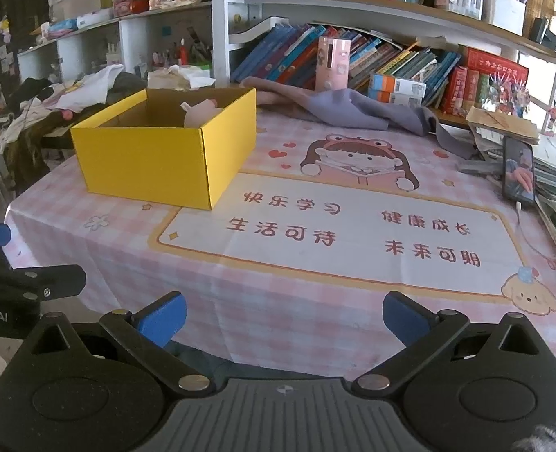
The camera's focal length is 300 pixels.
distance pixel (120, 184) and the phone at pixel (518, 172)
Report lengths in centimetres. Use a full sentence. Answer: As the crow flies, pixel (120, 184) to the phone at pixel (518, 172) is 70.4 cm.
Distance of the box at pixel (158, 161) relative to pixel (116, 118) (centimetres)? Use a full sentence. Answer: Going straight from pixel (116, 118) to the box at pixel (158, 161) covers 19.6 cm.
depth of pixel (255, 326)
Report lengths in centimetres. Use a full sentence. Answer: The depth of pixel (255, 326) is 34.4 cm.
